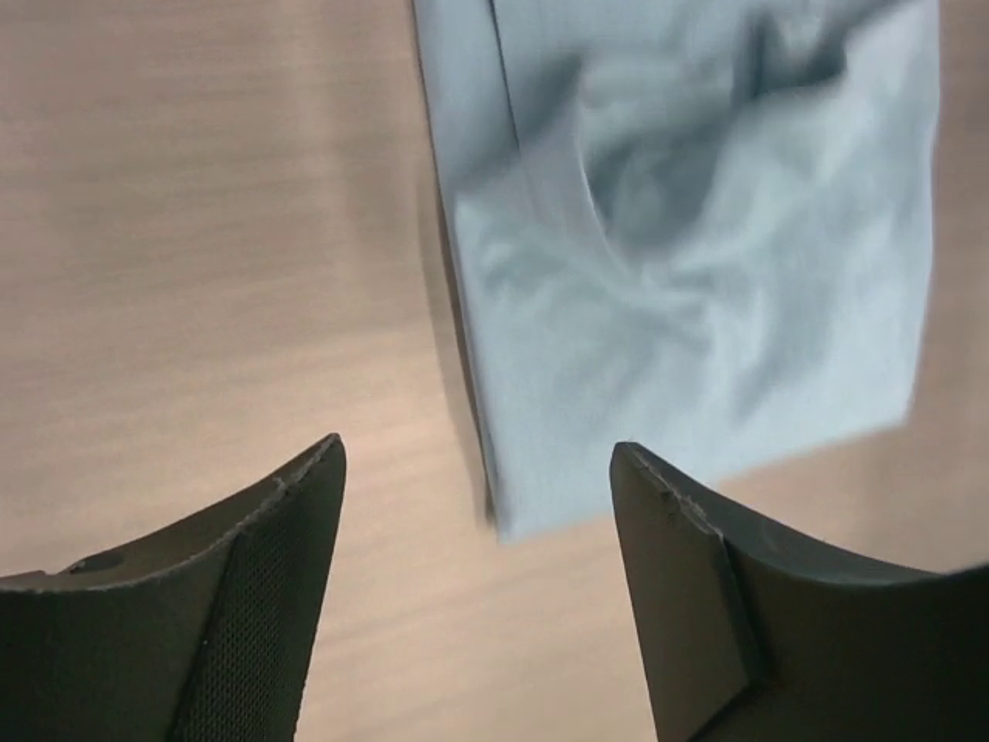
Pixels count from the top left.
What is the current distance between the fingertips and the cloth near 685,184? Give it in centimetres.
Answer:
18
